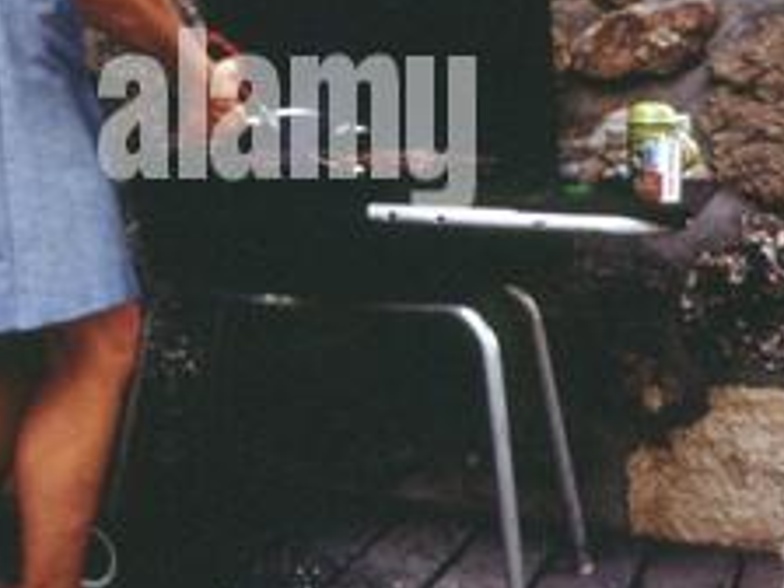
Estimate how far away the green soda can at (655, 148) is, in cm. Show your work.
Edge pixels: (659, 102), (659, 206)
Physical size ≈ 18.0 cm
Size in the image = 206 - 102 = 104 px
Focal length ≈ 1460 px
Distance from the camera = focal length * physical size / size in the image = 1460 * 18.0 / 104 = 252.7 cm
